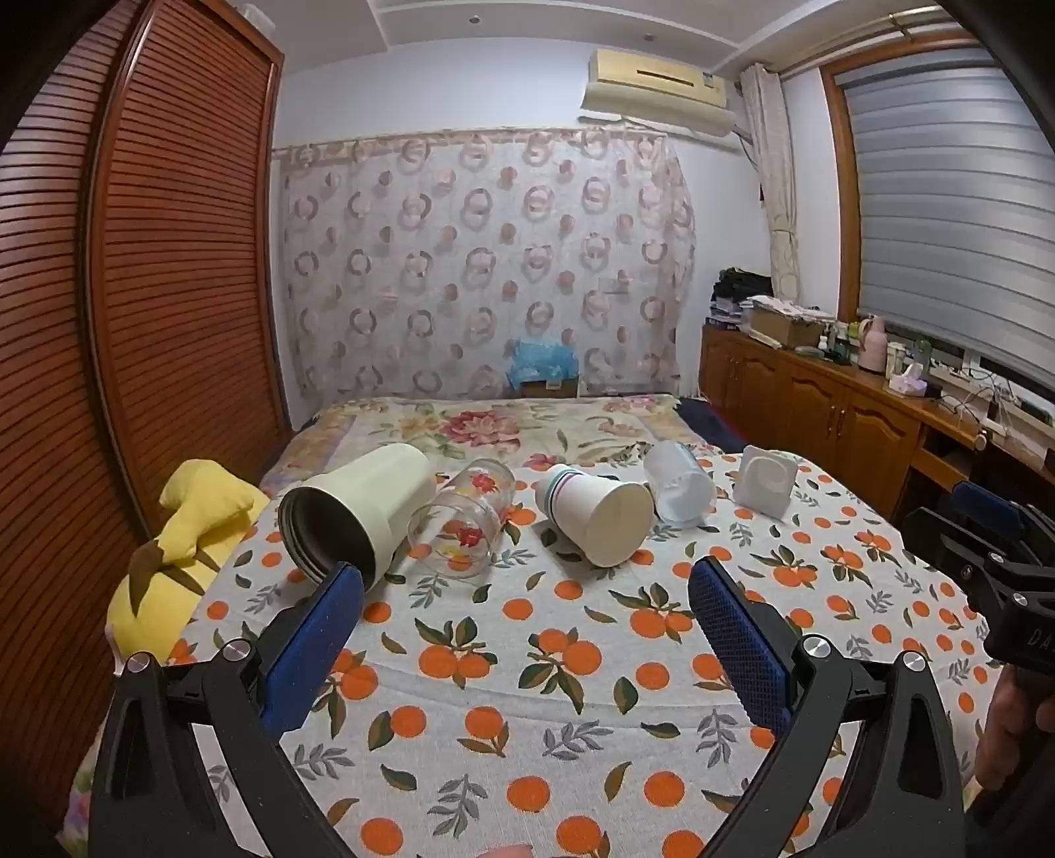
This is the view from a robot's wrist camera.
Please, the length of the white paper cup near (606, 517)? Reply in plain English.
Probably 9.6 centimetres.
Quick one: the orange-print cloth near (547, 704) or the yellow plush toy, which is farther out from the camera? Reply in plain English.
My answer is the yellow plush toy.
So how far away from us is the translucent plastic cup near (452, 534) in this picture? Reply in plain English.
It's about 35.0 centimetres away.
What's the distance between the orange-print cloth near (547, 704) and the translucent plastic cup near (452, 534)? Reply in plain English.
About 18.3 centimetres apart.
Looking at the white paper cup near (606, 517), how wide is it? Reply in plain English.
Best guess: 5.9 centimetres.
